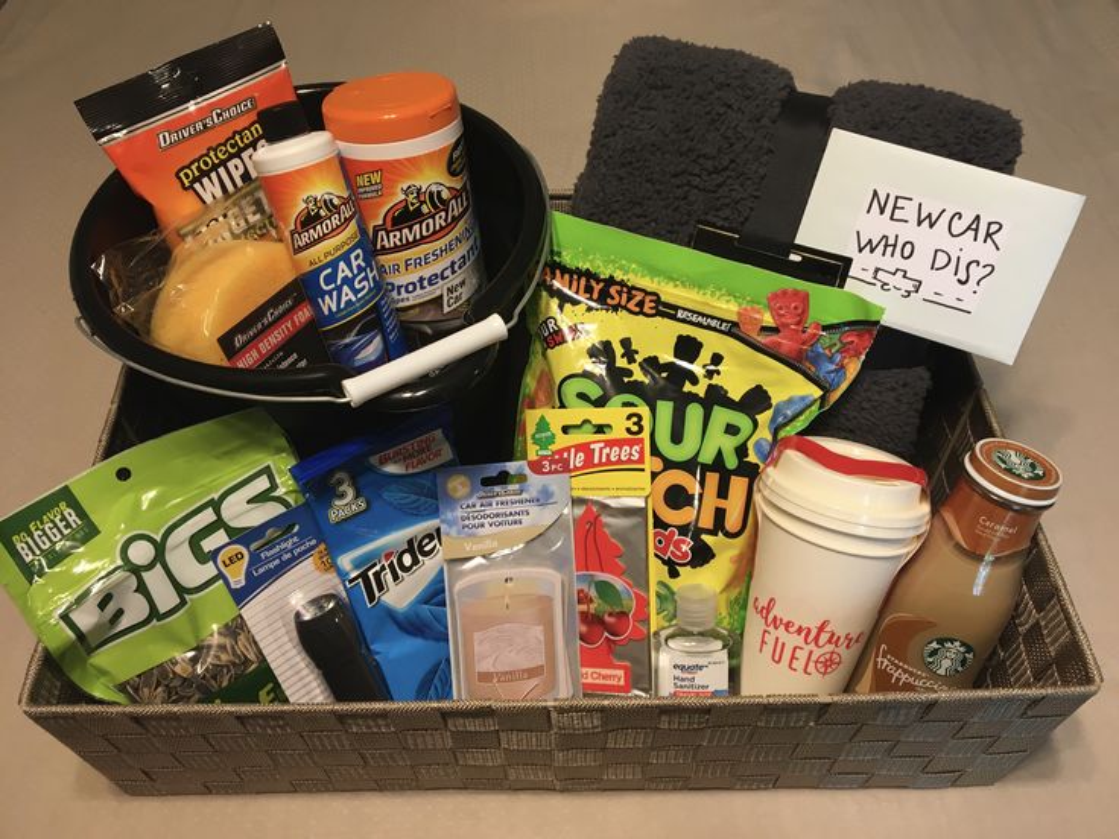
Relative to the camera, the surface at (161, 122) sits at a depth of 617 millimeters.
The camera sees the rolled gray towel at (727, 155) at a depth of 673 millimeters.
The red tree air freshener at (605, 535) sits 659 millimeters from the camera.
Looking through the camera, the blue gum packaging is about 641 millimeters away.
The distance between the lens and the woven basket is 574 millimeters.
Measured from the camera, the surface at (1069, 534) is 737 millimeters away.
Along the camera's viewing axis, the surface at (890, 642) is 609 millimeters out.
